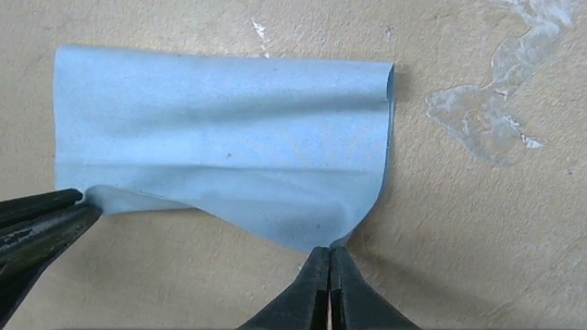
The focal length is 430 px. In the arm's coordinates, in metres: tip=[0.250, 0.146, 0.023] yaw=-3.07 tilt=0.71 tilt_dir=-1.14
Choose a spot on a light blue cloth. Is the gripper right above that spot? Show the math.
Light blue cloth: at (274, 145)
Spot straight below the gripper: (338, 246)
Offset right in the picture ≈ -0.023 m
Offset up in the picture ≈ 0.037 m
Picture right, in the arm's axes = (cos(yaw), sin(yaw)) = (cos(-3.07), sin(-3.07)) = (-0.997, -0.072)
Picture up, in the arm's axes = (-sin(yaw), cos(yaw)) = (0.072, -0.997)
Move = offset right × picture right + offset up × picture up = -0.023 × (-0.997, -0.072) + 0.037 × (0.072, -0.997) = (0.026, -0.035) m
Target = tip + move = (0.250, 0.146) + (0.026, -0.035) = (0.276, 0.111) m
Length of the move = √(0.026² + (-0.035)²) = 0.044 m
Lined up (within 0.02 m)? 0.044 ≥ 0.02, so no
